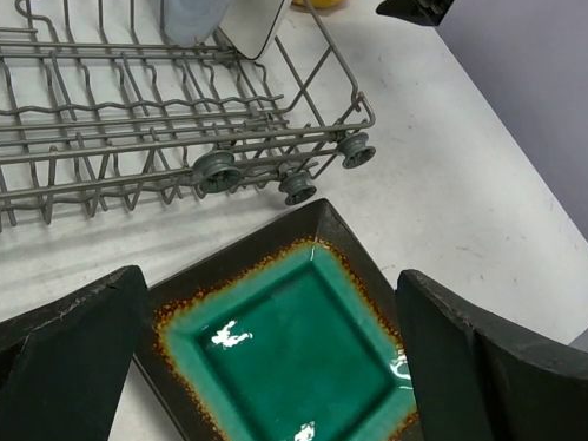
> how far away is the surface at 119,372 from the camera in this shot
It's roughly 129 mm from the lens.
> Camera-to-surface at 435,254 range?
About 479 mm from the camera.
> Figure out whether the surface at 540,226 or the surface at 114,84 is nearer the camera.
the surface at 114,84
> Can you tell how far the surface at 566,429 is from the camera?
Somewhere near 60 mm.
